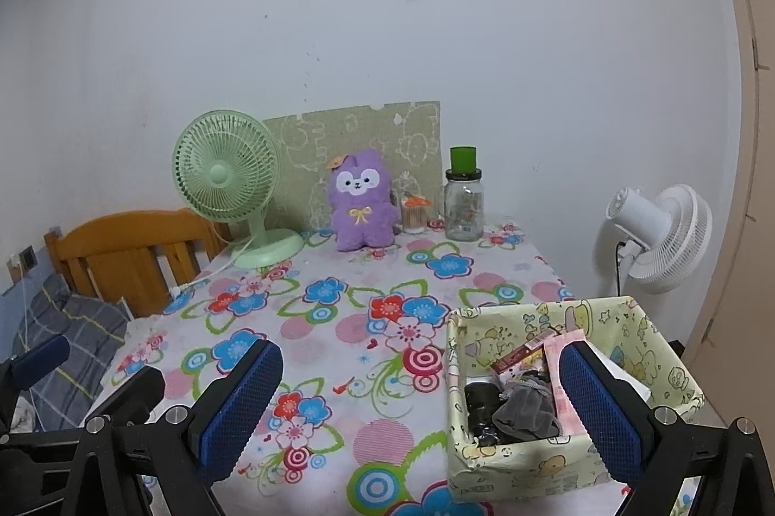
Input: Looking at a see-through print of this image from the printed side, is the plush to the right or left of the green desk fan seen at [225, 159]?
Output: right
Input: Suppose the planner flips the frame vertically. Which side, right or left, holds the green desk fan seen at [225, 159]?
Output: left
Input: Would cropping away the left half of this picture keep the white fan seen at [668, 230] in view?
Output: yes
Input: Say someone nudges the white fan seen at [668, 230] straight away from the middle of the picture. Would it slide right or left?
Output: right
